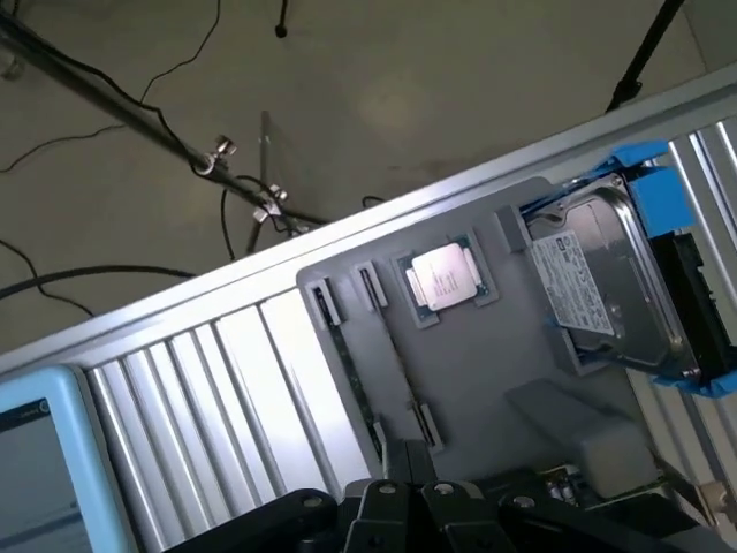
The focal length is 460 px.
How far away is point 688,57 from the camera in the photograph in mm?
1239

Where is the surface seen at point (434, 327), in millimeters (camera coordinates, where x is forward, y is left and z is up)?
(343, -51, -35)

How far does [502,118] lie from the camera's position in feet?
3.993

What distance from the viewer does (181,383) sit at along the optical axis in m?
0.357

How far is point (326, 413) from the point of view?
352 millimetres

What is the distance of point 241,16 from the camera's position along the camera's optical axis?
1.256m

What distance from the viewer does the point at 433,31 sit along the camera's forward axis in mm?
1236

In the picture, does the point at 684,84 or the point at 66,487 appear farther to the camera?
the point at 684,84

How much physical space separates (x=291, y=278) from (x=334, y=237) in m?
0.046

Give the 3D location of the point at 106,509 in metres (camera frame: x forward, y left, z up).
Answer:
(0.321, 0.187, -0.163)

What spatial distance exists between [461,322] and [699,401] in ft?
0.634

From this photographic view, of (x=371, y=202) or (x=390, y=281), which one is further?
(x=371, y=202)

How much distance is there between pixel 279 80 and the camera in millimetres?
1243

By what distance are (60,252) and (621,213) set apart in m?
1.432

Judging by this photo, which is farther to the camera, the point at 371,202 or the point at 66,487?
the point at 371,202

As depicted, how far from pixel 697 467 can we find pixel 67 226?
4.770 feet

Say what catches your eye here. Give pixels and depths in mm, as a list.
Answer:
- ram (349, 375): 328 mm
- hard drive (600, 288): 241 mm
- processor chip (448, 279): 331 mm

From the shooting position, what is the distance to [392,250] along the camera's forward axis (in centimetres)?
34.4
